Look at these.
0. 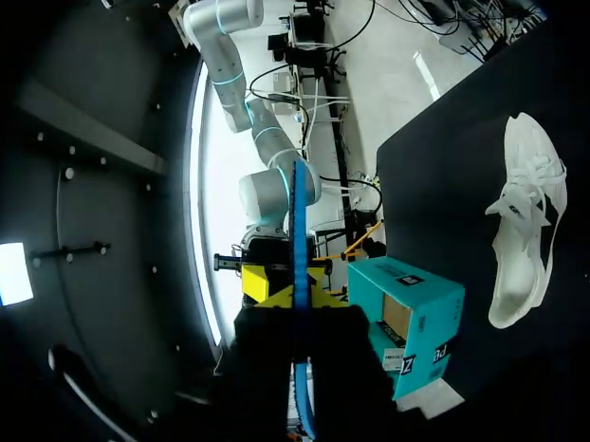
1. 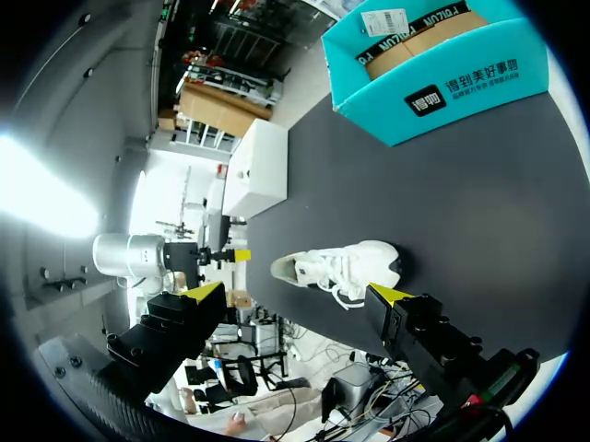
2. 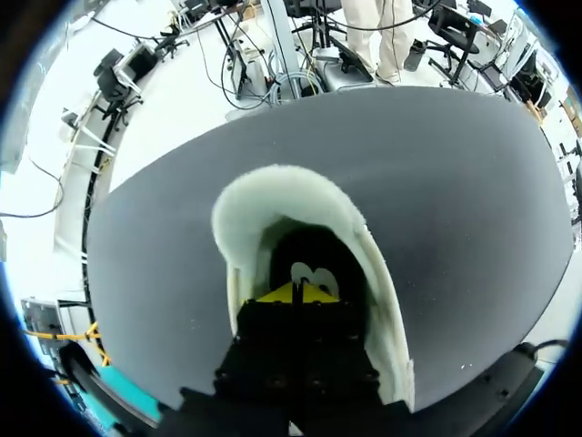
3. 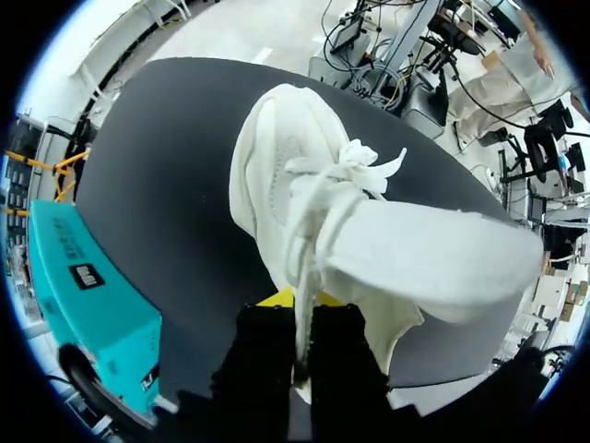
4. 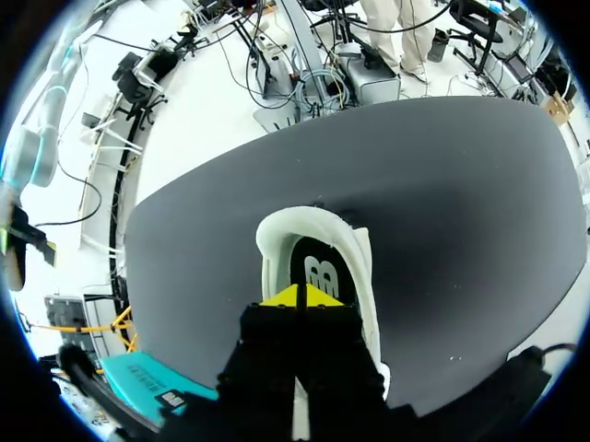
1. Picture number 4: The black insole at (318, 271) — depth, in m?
0.15
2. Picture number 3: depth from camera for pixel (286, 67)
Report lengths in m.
1.02
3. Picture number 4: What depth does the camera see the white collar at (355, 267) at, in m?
0.11
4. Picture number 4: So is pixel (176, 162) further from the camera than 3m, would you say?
no
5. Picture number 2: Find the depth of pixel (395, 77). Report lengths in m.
1.00
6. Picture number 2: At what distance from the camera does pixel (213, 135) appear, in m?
0.21
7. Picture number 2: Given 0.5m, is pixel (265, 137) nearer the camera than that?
yes
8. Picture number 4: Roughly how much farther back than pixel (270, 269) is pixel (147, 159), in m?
1.64
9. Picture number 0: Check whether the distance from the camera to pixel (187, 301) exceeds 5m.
no
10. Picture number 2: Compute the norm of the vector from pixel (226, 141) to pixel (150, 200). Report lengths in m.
0.14
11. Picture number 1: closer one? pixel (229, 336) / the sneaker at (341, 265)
sneaker at (341, 265)
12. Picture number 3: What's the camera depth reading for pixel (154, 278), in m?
0.21
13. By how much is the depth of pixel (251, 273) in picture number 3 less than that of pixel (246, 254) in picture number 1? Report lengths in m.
0.17
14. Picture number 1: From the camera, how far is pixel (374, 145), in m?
0.38
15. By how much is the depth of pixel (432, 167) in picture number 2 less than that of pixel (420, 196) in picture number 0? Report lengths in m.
0.29
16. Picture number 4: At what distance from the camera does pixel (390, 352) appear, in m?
0.16
